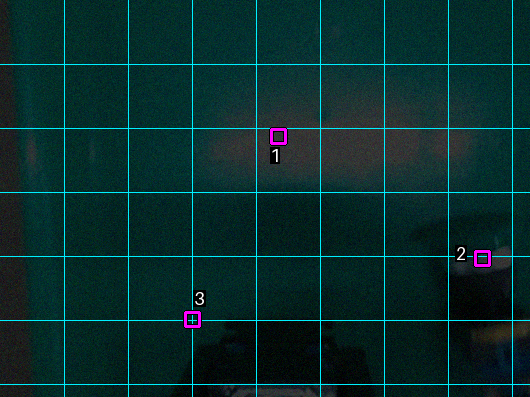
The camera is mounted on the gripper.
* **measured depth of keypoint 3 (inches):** 9.3
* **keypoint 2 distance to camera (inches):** 7.5
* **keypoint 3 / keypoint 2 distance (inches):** 5.1
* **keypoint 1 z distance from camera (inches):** 9.0
